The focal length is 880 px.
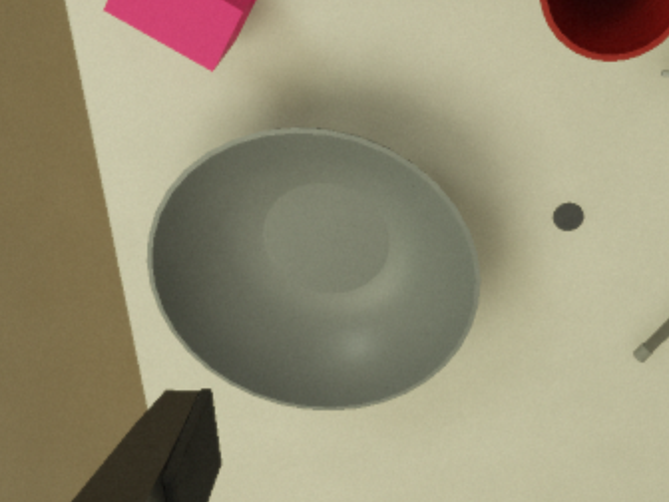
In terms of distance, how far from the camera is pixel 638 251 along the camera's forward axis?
21.55 inches

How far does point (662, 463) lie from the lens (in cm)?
63.4

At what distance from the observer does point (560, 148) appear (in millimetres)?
519

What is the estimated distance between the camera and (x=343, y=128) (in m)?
0.533

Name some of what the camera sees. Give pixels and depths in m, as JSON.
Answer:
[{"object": "bowl", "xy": [313, 269], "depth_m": 0.582}]

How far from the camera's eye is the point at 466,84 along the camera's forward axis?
0.508 meters

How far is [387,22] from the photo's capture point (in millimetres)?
497

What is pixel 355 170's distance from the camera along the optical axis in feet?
1.764
